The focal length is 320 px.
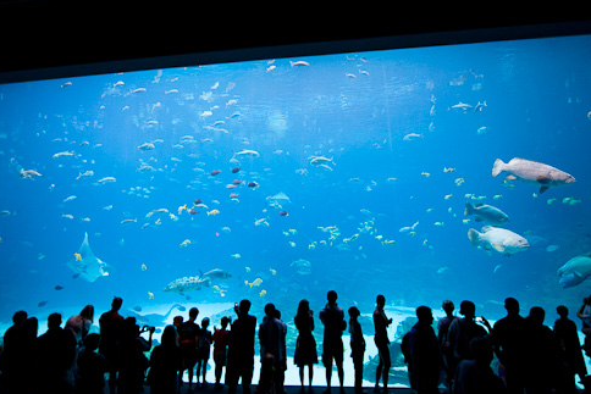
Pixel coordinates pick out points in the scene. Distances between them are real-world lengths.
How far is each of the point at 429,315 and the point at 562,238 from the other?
2975 cm

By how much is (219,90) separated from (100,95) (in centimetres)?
1714

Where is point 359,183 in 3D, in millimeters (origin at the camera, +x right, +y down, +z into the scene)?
(11461, -2670, 57389)

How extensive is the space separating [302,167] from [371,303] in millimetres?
32208

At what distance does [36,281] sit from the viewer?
61.7m

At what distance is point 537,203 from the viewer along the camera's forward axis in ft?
152

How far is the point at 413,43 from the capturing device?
474 centimetres

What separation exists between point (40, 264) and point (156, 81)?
56810 mm

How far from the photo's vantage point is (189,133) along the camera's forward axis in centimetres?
5399

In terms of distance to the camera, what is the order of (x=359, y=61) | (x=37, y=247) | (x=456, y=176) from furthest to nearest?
1. (x=37, y=247)
2. (x=456, y=176)
3. (x=359, y=61)

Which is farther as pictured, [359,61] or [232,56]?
[359,61]

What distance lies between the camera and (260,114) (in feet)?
138

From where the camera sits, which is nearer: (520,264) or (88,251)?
(88,251)

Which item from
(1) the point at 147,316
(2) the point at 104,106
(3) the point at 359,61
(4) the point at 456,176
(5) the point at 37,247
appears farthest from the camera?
(5) the point at 37,247

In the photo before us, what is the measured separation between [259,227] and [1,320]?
128ft

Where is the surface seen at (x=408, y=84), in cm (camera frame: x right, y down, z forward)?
(1409, -1408, 3887)

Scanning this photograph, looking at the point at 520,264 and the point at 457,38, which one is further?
the point at 520,264

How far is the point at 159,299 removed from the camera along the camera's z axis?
149ft

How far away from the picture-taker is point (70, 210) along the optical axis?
73395mm

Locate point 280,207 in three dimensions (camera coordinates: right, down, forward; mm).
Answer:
(-2506, 1570, 56260)

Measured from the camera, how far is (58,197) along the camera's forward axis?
7293cm

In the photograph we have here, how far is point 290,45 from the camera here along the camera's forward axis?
15.4 ft

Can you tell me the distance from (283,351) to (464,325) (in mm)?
2553
